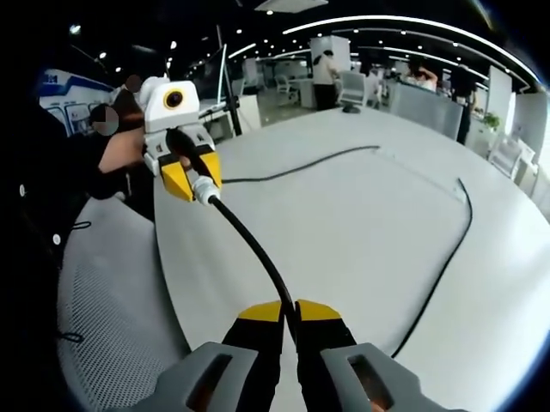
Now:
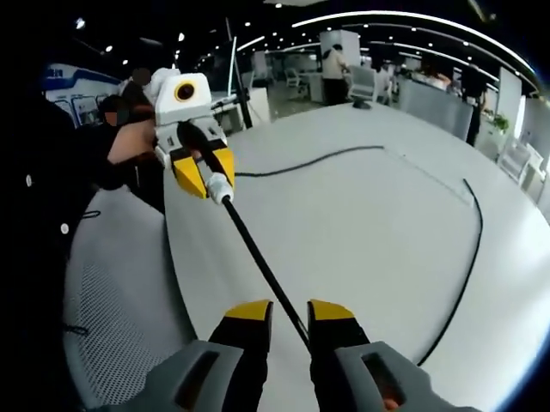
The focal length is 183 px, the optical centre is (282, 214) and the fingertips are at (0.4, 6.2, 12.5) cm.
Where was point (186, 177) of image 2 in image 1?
[173, 180]
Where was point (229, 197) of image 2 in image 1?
[216, 197]
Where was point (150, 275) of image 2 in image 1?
[140, 282]
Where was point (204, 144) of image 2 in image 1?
[192, 150]
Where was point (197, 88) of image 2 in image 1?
[185, 96]
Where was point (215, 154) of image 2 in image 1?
[202, 159]
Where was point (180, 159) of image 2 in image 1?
[167, 164]
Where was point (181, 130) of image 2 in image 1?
[170, 137]
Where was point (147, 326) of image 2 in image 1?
[138, 332]
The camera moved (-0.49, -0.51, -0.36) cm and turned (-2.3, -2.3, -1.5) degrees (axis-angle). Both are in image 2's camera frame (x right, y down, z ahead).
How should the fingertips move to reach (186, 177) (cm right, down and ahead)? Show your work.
Match in image 1: (173, 180)
Lens distortion: too large to triangulate
Depth ≈ 14.9 cm
Right of the camera ≈ -8.8 cm
Down from the camera ≈ -3.4 cm
Offset = (right, down, depth) - fingertips = (-8.8, -3.4, 14.9) - (0.4, 6.2, 12.5) = (-9.2, -9.6, 2.4) cm
Between the fingers? no
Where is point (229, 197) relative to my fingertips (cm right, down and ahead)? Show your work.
Match in image 1: (216, 197)
Lens distortion: small
Corrected for the turn = (216, 197) rotated by (2.3, 2.3, 1.5) degrees = (224, 188)
Shift in y = 188 - 197 = -9 px, too small to triangulate
Depth ≈ 14.8 cm
Right of the camera = (x - centre x) * depth / focal length = (229 - 282) * 14.8 / 183 = -4.3 cm
Down from the camera = (y - centre y) * depth / focal length = (197 - 214) * 14.8 / 183 = -1.4 cm
Offset = (right, down, depth) - fingertips = (-4.3, -1.4, 14.8) - (0.4, 6.2, 12.5) = (-4.7, -7.6, 2.3) cm
Between the fingers? no
